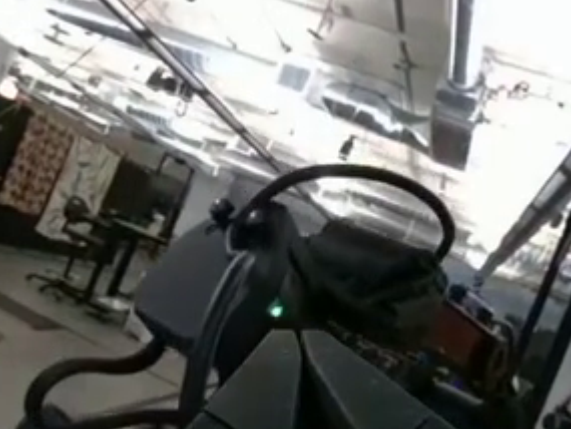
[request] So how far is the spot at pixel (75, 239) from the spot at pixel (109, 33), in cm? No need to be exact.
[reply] 180 centimeters
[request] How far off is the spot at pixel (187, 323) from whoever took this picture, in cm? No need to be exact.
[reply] 26 centimeters
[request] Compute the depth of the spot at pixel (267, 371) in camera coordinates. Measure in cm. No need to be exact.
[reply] 9 centimeters
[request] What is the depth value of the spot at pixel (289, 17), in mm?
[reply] 4778 millimeters
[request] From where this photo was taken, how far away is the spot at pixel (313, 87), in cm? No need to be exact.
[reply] 531 centimeters
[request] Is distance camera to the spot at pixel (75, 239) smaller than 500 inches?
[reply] Yes
